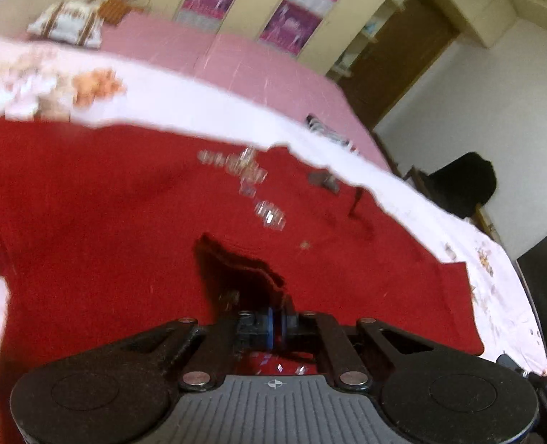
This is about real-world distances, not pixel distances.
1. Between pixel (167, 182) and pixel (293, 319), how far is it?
My estimate is 13.7 cm.
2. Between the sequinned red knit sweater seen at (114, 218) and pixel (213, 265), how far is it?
My estimate is 7.1 cm.
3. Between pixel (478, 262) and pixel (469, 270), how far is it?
My estimate is 11.1 cm.
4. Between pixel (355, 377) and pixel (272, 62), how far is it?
My estimate is 162.2 cm.
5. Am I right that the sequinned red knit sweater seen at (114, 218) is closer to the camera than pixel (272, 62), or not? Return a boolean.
true
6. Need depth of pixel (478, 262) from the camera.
The camera is 48.1 cm from pixel (478, 262).
